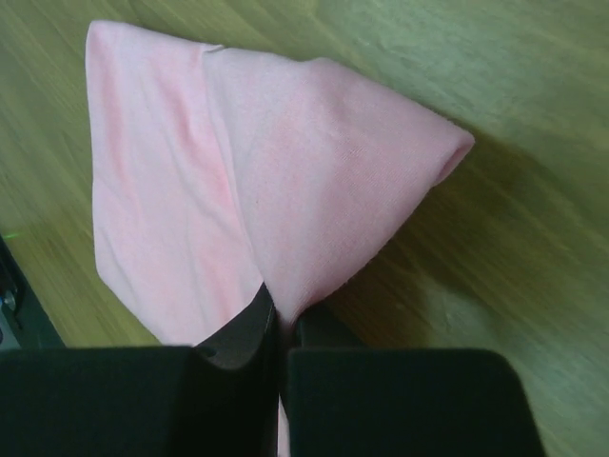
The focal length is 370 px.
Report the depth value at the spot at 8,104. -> 40.6 cm
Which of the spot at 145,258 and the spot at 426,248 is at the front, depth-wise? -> The spot at 426,248
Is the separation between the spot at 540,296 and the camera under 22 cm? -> Yes
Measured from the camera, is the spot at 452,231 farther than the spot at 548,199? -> Yes
